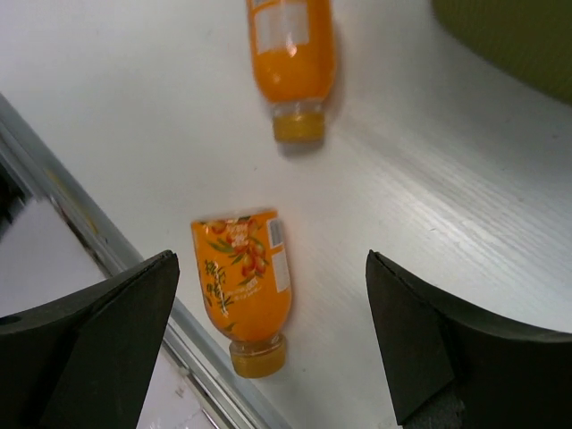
| depth of the surface at [154, 139] | 33.7 cm |
| estimated 3D distance, the surface at [315, 277] to the surface at [179, 93] | 21.6 cm |
| the surface at [257, 372] depth from viewpoint | 24.3 cm |
| the surface at [556, 232] vs the surface at [179, 93] closest | The surface at [556, 232] |
| camera distance the surface at [117, 136] minus the surface at [524, 301] | 12.4 cm |
